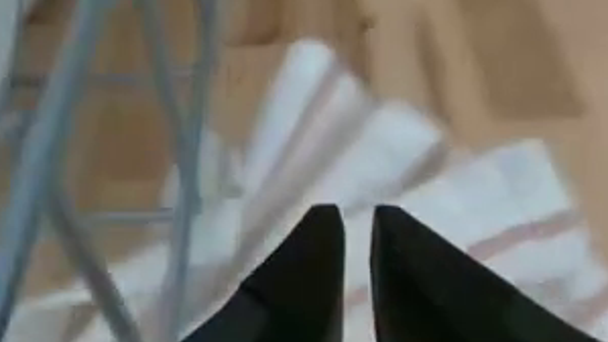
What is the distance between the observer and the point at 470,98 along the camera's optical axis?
0.308 metres

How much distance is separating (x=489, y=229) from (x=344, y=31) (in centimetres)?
15.9

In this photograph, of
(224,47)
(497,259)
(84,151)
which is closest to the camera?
(497,259)

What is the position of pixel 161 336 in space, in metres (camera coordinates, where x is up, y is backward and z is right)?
(-0.059, -0.238, -0.051)

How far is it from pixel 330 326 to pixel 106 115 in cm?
26.3

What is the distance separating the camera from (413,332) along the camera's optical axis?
0.266 ft

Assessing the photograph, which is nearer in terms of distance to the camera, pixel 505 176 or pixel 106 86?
pixel 505 176

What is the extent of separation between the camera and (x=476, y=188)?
0.220m

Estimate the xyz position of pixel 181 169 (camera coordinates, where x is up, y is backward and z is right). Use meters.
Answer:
(0.001, -0.277, -0.052)

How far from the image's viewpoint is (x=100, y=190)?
0.284 meters

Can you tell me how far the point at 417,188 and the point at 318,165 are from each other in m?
0.044

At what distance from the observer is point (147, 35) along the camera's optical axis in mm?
330

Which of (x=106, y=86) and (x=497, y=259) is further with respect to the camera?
(x=106, y=86)

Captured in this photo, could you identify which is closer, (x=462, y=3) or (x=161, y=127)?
(x=161, y=127)

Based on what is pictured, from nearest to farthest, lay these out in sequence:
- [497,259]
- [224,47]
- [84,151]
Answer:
[497,259] → [84,151] → [224,47]

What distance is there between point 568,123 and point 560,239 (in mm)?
98

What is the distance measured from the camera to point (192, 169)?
0.277 m

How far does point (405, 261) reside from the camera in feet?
0.280

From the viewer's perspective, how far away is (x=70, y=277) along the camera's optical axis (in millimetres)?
259

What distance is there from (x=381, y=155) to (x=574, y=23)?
0.519 ft

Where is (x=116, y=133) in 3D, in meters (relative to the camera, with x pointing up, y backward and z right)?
(0.018, -0.303, -0.087)

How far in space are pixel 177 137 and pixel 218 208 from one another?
0.043m

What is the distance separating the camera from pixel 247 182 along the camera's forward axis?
278 millimetres
